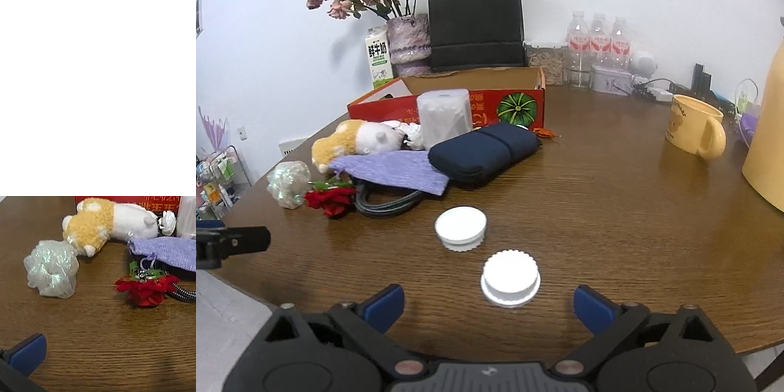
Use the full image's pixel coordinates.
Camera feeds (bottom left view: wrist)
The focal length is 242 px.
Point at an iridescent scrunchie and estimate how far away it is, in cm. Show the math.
Location: (51, 273)
Edges: (48, 296), (53, 240)
Size in pixels = √((53 − 48)² + (296 − 240)²) = 56 px
Real size ≈ 6.1 cm
Distance from the camera = focal length × real size ÷ size in pixels = 242 × 6.1 ÷ 56 = 26.4 cm
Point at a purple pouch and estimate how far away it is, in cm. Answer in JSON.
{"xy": [183, 257], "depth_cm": 28.5}
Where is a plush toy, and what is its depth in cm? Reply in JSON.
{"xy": [106, 224], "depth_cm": 32.2}
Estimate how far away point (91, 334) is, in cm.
22.8
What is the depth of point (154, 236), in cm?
34.2
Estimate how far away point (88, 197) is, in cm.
38.6
